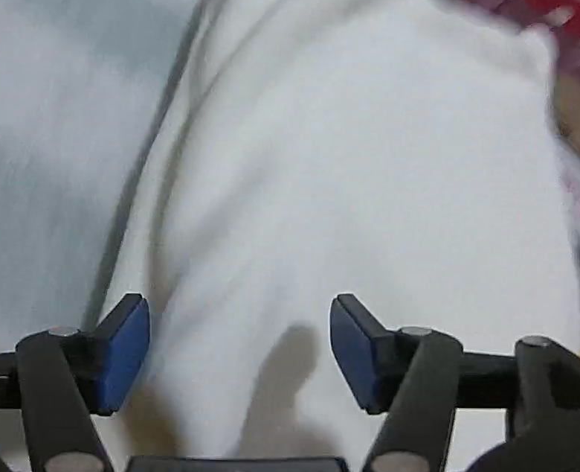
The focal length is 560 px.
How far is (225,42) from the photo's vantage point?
0.210 metres

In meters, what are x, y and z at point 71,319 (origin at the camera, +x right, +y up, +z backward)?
(-0.083, -0.033, -0.202)

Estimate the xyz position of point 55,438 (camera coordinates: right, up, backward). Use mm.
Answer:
(-31, -28, -68)

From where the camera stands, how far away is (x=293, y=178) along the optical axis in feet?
0.620

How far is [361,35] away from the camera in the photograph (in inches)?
9.42

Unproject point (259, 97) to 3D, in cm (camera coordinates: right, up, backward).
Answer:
(-1.1, 5.0, -19.8)

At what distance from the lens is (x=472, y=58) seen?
0.326 m

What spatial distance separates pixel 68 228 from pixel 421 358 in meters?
0.167

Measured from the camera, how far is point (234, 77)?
197 mm

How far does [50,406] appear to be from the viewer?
0.075m

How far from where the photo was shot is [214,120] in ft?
0.620

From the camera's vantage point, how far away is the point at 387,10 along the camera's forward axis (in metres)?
0.288

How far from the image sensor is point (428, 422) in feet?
0.250
